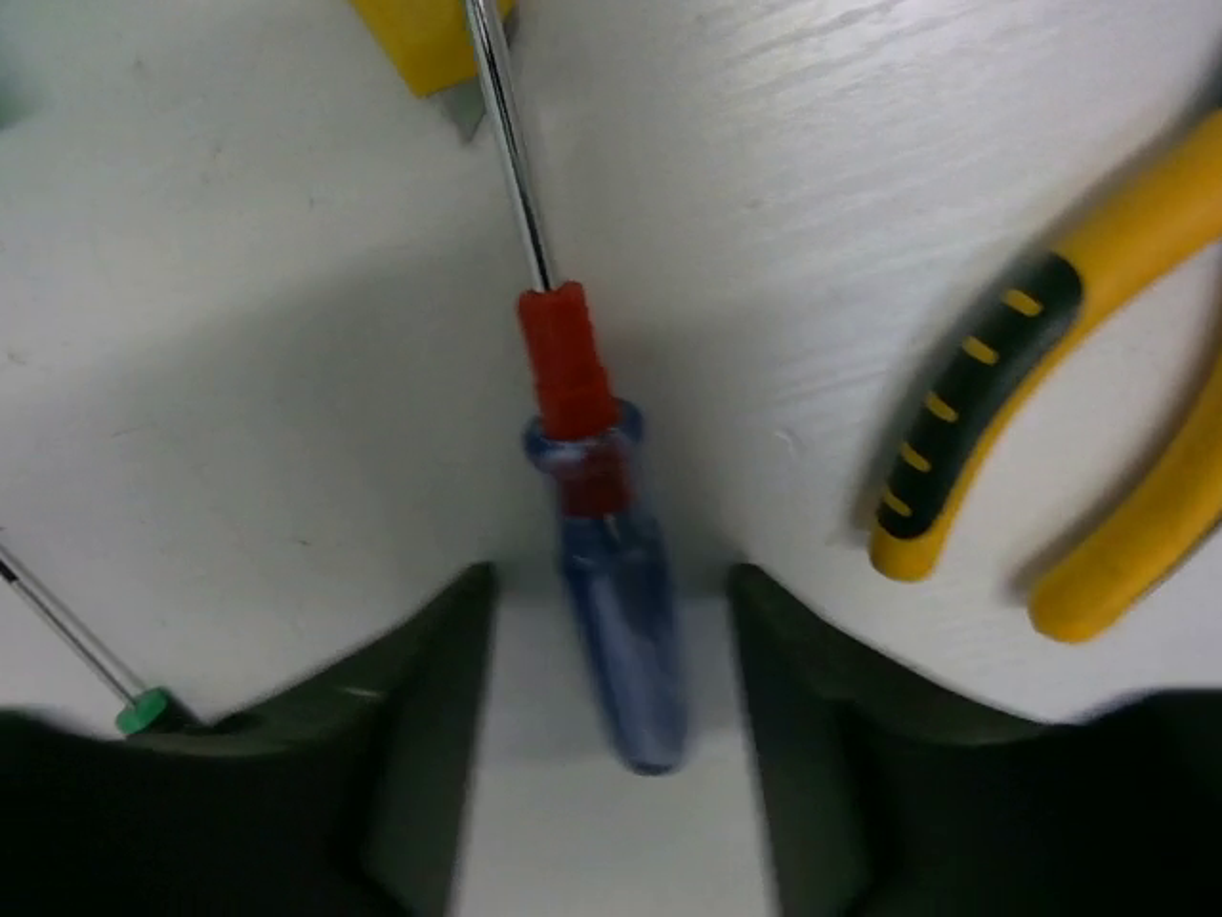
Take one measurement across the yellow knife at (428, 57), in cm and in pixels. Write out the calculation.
Actual size ≈ 1.1 cm
Edge pixels: (401, 76), (466, 34)
Size in the image = √((466 - 401)² + (76 - 34)²) = 77 px
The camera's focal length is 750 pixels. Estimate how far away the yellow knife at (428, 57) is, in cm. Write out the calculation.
Depth = focal length × actual size / size in the image = 750 × 1.1 / 77 = 10.7 cm
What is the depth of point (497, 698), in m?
0.17
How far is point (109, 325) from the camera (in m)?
0.13
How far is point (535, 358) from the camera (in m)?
0.11
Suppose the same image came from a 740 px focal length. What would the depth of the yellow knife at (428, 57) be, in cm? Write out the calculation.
Depth = focal length × actual size / size in the image = 740 × 1.1 / 77 = 10.6 cm
